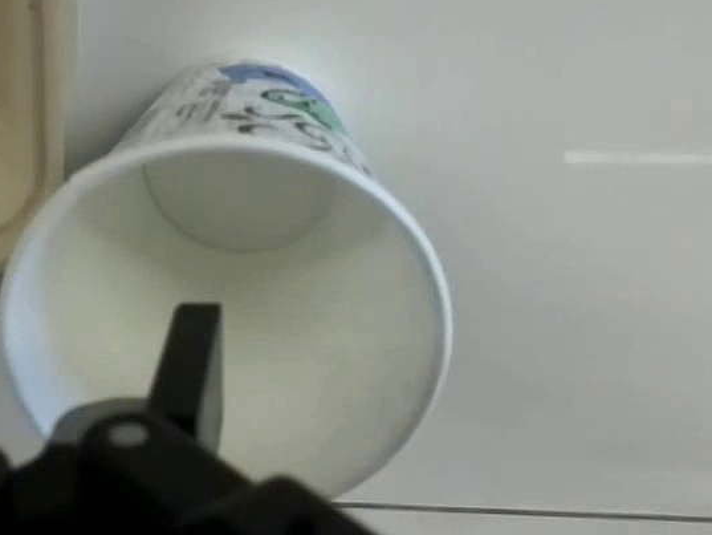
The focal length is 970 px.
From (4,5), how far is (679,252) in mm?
221

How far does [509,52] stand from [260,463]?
13.9 centimetres

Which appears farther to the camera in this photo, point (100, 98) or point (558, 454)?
point (558, 454)

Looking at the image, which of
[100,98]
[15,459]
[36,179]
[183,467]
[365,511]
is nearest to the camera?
[183,467]

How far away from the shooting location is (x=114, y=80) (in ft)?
0.92

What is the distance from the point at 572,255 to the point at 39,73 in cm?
17.6

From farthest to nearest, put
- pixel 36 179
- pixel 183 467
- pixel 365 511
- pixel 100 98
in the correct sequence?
pixel 365 511
pixel 100 98
pixel 36 179
pixel 183 467

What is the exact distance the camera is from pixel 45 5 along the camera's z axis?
0.22 m

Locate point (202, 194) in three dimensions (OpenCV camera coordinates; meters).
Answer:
(-0.047, -0.022, 0.295)

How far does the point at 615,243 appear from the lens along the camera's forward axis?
31.9 cm

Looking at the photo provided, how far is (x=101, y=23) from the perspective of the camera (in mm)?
274

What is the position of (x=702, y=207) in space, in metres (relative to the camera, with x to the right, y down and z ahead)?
(0.109, -0.019, 0.315)

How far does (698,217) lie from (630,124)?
4.0cm

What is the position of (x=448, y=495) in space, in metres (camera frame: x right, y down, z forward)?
(0.033, 0.083, 0.361)

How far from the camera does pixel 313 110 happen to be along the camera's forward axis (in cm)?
25.2

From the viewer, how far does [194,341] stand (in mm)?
140

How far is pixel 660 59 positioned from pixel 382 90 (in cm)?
8.3

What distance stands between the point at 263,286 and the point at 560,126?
10.2 cm

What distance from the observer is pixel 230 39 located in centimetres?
27.9

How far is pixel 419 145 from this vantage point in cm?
29.8

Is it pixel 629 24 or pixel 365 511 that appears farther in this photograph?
pixel 365 511

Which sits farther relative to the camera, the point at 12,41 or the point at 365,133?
the point at 365,133

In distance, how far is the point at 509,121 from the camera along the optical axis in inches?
11.70
